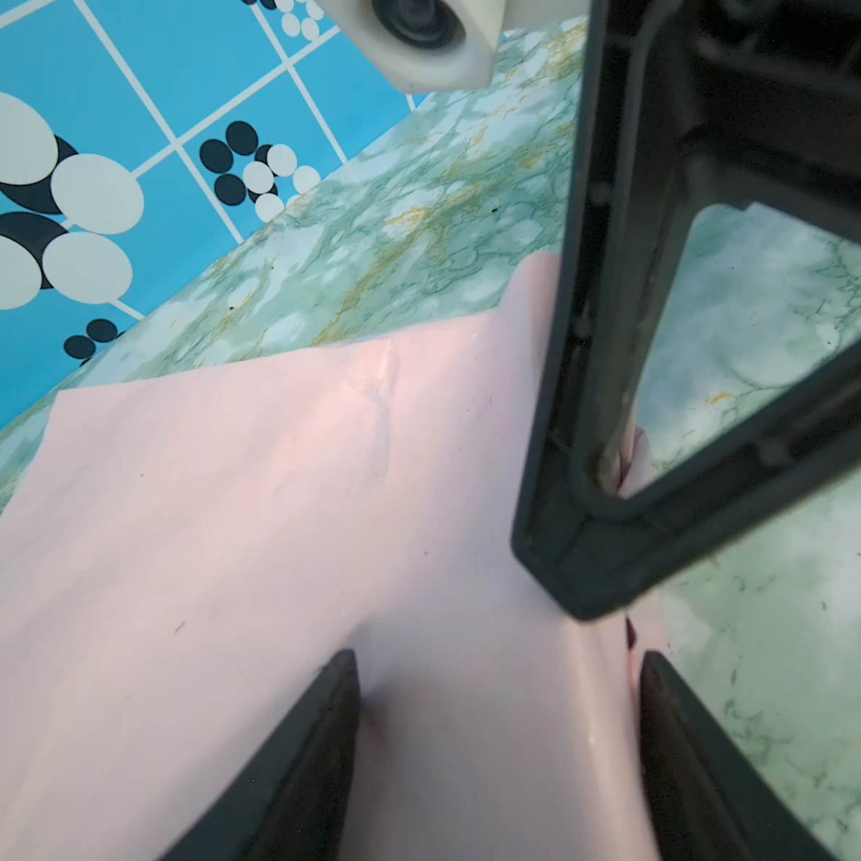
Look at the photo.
The approach depth from the fingertips to the pale pink paper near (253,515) is about 0.040 metres.
The pale pink paper is positioned to the gripper's left.
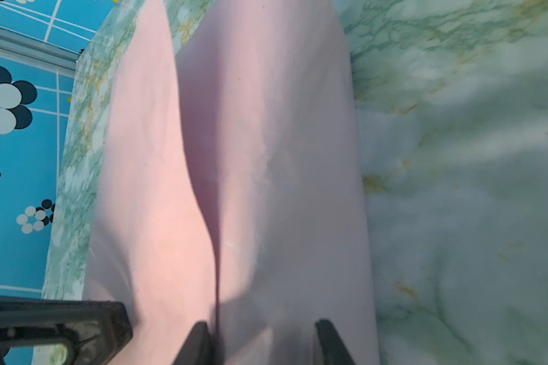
The approach depth from the fingertips to the paper near (265,226) is about 0.018 metres.
